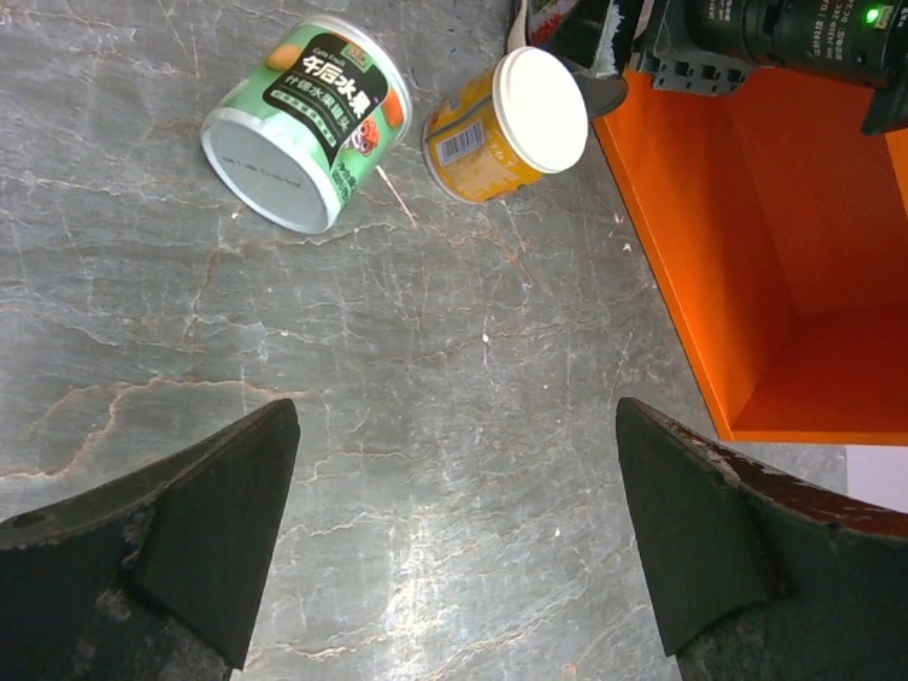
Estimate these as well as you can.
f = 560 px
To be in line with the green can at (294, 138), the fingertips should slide 6.1 cm left.
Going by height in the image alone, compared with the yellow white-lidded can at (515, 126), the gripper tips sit lower.
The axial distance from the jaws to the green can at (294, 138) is 11.3 cm.
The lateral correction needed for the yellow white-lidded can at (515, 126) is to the right.
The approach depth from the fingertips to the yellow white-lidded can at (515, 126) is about 18.1 cm.
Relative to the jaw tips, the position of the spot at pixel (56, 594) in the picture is lower.
